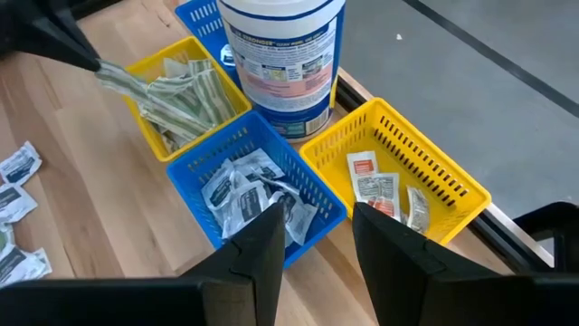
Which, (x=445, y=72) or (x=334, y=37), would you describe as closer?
(x=334, y=37)

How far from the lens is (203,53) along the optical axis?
0.370 m

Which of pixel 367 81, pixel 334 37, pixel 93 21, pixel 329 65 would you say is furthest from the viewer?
pixel 367 81

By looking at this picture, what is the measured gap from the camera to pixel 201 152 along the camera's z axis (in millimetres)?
310

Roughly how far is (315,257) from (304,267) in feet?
0.049

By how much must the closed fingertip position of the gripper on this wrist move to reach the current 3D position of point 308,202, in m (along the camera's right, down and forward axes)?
(0.005, 0.025, 0.213)

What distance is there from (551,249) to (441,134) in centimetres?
114.4

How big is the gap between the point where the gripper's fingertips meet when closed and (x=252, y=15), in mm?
162

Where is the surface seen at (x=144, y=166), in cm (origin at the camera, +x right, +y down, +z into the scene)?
(-18.7, 0.4, 36.2)

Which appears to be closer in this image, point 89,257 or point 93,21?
point 89,257

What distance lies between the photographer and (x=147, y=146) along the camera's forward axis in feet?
1.232

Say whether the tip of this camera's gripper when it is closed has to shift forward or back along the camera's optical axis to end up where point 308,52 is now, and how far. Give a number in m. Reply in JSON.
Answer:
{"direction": "forward", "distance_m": 0.129}

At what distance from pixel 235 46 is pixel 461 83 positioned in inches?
61.12

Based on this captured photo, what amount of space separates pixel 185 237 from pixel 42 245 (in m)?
0.160

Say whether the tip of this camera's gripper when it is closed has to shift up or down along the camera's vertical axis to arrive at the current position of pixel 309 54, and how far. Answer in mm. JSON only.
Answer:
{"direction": "up", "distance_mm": 107}

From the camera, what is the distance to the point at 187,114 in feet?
1.077

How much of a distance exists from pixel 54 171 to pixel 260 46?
322 mm

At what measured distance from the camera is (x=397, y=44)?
1.626 m

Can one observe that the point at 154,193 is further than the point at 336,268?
Yes

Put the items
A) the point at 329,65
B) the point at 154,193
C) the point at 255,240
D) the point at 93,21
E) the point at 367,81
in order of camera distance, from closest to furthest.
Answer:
the point at 255,240 < the point at 329,65 < the point at 154,193 < the point at 93,21 < the point at 367,81

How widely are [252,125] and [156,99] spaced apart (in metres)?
0.110

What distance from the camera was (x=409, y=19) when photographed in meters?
1.717

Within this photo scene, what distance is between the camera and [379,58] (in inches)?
62.30

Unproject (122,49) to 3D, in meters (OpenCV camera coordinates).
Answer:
(-0.273, -0.180, 0.458)

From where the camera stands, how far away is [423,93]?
4.783ft

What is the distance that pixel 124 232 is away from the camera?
32.5cm

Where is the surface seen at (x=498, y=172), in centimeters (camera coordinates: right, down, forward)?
(88.4, 4.2, 125.1)
